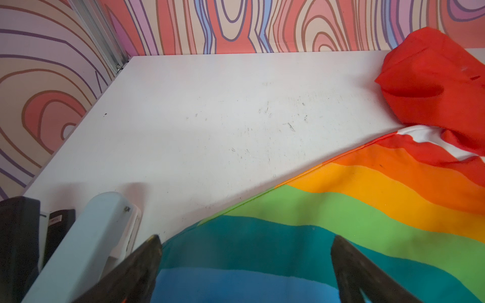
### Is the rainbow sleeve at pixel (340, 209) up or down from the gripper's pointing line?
down

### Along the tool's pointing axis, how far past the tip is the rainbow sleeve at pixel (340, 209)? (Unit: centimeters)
about 4.6 cm

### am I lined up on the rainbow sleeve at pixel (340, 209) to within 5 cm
no

